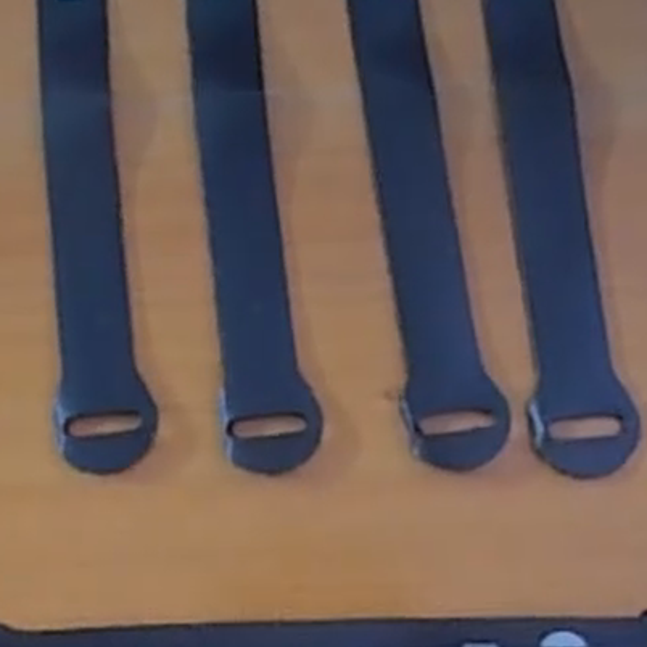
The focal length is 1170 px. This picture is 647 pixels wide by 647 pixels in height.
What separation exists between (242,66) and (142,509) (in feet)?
0.418

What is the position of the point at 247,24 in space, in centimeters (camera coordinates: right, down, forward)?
(-2.2, -8.5, 33.6)

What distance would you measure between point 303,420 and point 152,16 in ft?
0.416

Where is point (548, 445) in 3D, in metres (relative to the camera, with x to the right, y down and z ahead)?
(0.057, 0.031, 0.305)

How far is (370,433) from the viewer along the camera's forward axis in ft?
0.988

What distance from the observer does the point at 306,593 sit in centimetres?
29.1

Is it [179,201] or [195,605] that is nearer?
[195,605]

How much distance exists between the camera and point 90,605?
288 mm

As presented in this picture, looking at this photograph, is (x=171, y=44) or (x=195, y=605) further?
(x=171, y=44)

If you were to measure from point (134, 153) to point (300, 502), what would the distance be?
0.350 ft

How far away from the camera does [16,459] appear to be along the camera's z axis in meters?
0.296

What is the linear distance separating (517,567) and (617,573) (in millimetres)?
24

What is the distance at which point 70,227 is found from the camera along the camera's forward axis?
12.37 inches

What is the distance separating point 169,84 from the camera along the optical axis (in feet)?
1.080

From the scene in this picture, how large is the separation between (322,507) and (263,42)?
0.133 m

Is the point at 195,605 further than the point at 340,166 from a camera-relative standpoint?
No

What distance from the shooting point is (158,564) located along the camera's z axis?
0.957ft

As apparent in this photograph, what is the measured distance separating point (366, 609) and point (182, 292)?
95 millimetres

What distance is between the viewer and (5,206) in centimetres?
31.5

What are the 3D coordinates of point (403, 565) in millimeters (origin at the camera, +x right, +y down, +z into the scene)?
(20, 60, 293)

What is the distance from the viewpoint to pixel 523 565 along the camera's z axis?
0.967ft
